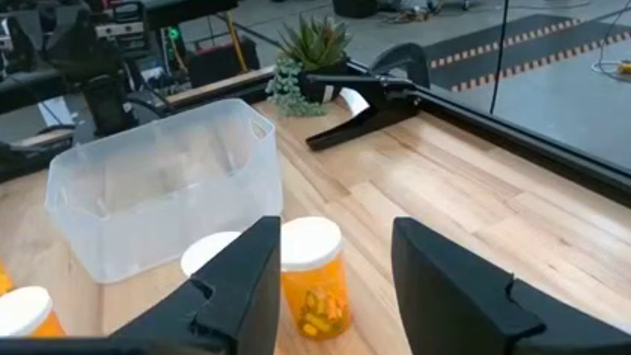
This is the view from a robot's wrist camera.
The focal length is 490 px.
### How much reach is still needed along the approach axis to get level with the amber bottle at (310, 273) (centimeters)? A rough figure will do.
14 cm

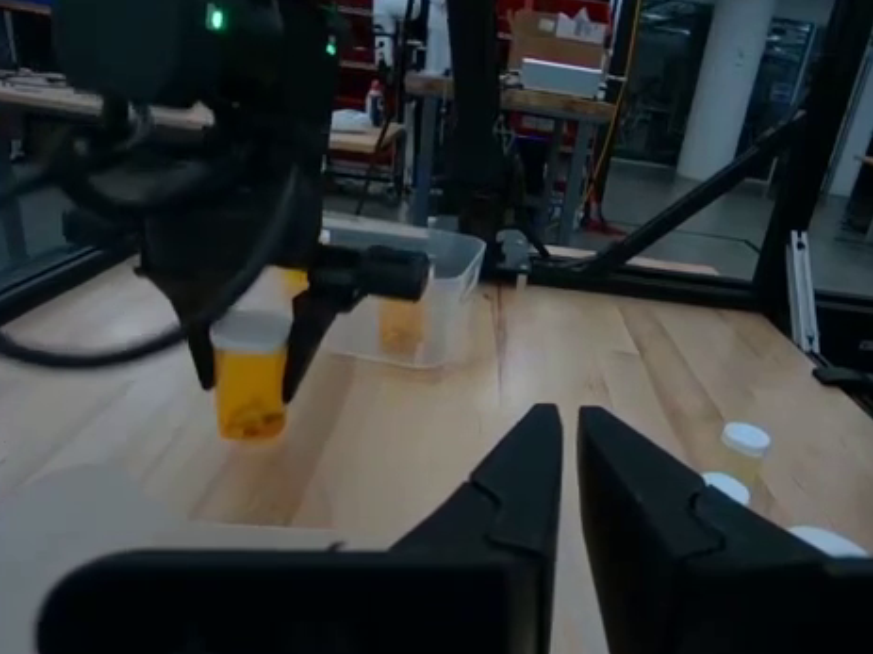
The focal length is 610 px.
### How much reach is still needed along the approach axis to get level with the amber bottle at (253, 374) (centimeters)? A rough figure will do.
22 cm

